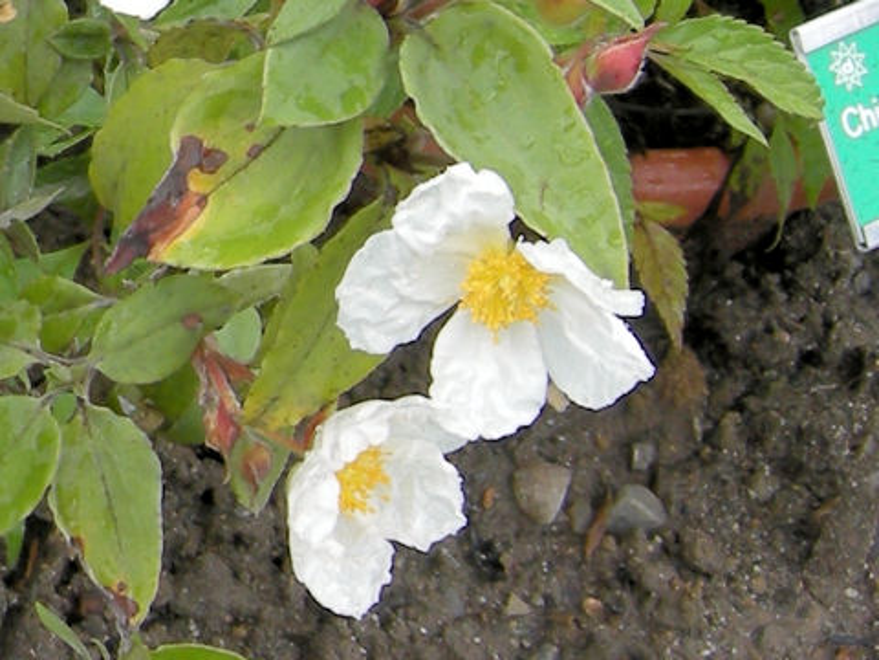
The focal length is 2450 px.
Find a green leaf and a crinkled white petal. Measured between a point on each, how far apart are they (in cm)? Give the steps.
Green leaf: pixel (312, 338), depth ~ 46.0 cm
Crinkled white petal: pixel (590, 349), depth ~ 43.7 cm
Offset across the image ~ 5.1 cm
Depth offset = 46.0 - 43.7 = 2.3 cm
Straight-line distance = sqrt(offset across the image**2 + depth offset**2) = sqrt(5.1**2 + 2.3**2) = 5.6 cm
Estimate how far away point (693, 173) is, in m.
0.680
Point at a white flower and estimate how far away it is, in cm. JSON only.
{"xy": [493, 307], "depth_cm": 44.6}
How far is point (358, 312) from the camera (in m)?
0.431
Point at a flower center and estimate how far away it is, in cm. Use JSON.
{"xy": [504, 288], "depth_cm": 43.9}
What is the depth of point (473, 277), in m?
0.443
